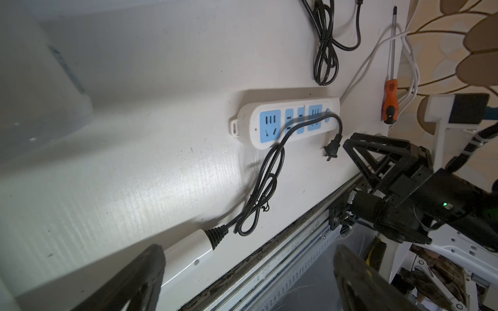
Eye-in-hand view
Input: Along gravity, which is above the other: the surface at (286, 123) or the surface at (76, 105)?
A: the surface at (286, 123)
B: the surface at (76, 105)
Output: B
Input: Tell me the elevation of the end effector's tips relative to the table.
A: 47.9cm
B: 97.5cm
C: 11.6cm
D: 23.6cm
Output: C
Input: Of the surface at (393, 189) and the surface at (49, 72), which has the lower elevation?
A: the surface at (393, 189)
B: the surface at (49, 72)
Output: B
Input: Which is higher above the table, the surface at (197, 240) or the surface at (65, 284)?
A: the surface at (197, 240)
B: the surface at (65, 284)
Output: A
